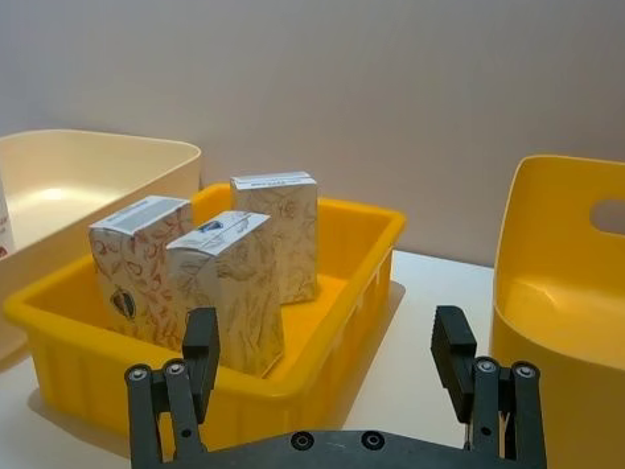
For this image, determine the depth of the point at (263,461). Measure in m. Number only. 0.118
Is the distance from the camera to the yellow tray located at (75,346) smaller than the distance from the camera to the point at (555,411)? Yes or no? No
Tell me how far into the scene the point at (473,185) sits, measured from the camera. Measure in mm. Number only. 481
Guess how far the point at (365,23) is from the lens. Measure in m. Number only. 0.459
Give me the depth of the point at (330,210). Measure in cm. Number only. 44.1
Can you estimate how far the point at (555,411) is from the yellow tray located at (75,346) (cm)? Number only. 21.6
